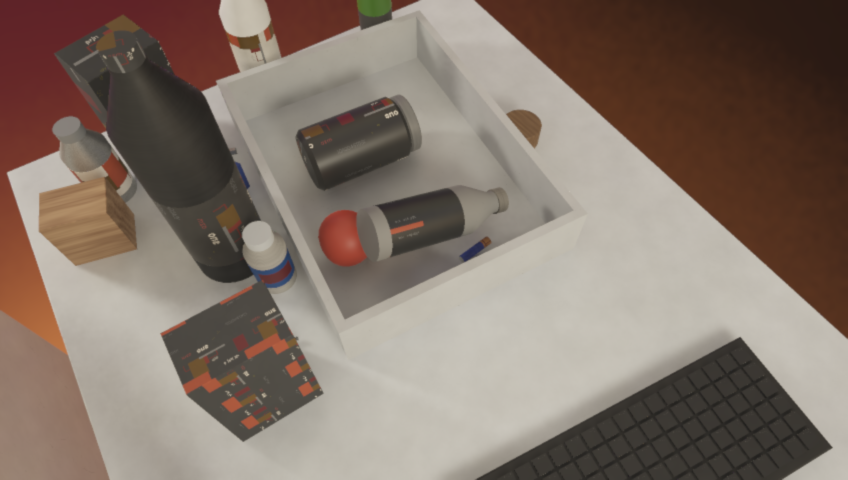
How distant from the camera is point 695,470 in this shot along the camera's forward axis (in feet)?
1.812

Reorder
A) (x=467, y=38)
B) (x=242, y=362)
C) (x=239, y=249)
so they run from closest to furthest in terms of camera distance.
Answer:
(x=242, y=362) → (x=239, y=249) → (x=467, y=38)

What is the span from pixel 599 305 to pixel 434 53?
41.4 cm

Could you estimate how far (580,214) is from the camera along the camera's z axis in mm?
638

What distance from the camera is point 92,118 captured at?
5.714 ft

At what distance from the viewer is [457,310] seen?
661mm

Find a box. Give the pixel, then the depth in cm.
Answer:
[242, 362], 46.2 cm

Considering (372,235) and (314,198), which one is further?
(314,198)

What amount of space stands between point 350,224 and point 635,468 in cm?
38.1

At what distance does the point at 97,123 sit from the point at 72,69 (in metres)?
1.259

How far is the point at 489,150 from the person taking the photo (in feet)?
2.560

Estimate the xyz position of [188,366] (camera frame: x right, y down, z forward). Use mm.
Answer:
(-188, 101, 460)

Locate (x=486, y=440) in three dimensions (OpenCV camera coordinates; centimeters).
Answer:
(6.3, 20.3, 58.5)

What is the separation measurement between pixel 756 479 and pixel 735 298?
203 millimetres

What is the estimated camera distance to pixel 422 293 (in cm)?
58.9

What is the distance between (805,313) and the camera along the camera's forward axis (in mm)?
655

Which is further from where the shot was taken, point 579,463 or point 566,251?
point 566,251

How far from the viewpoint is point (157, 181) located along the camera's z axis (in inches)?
20.30

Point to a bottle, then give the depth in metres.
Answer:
(425, 219), 0.615 metres
